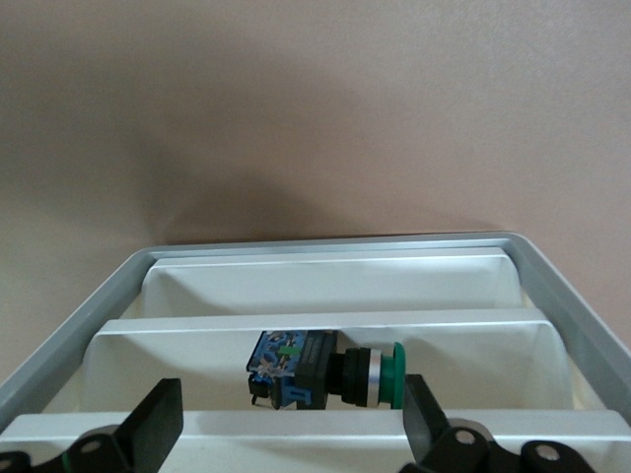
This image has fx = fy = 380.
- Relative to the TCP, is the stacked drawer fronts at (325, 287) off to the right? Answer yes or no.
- yes
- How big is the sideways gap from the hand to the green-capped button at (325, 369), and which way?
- right: 1.4 centimeters
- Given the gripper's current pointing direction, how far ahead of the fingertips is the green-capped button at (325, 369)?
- 2.3 centimeters
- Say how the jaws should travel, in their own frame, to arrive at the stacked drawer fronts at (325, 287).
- right: 1.5 centimeters, up: 2.1 centimeters, forward: 10.7 centimeters
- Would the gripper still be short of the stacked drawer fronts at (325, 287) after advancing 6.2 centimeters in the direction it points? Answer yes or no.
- yes
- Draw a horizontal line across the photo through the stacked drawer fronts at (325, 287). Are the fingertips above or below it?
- below
